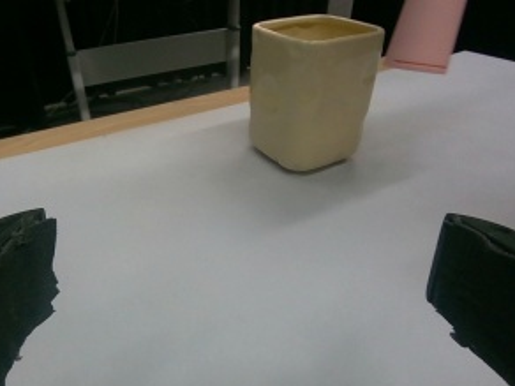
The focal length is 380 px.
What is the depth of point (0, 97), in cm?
159.3
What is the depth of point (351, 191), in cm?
31.3
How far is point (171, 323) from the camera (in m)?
0.216
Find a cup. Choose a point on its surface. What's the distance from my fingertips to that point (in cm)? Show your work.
Where the fingertips would meet: pixel (237, 237), depth ≈ 11.4 cm
Cup: pixel (311, 94), depth ≈ 28.6 cm
Forward = object depth - fingertip depth = 28.6 - 11.4 = 17.2 cm
Right of the fingertips ≈ 7.0 cm
Down from the fingertips ≈ -9.6 cm
Total distance = √(forward² + right² + down²) = √(17.2² + 7.0² + (-9.6)²) = 20.9 cm
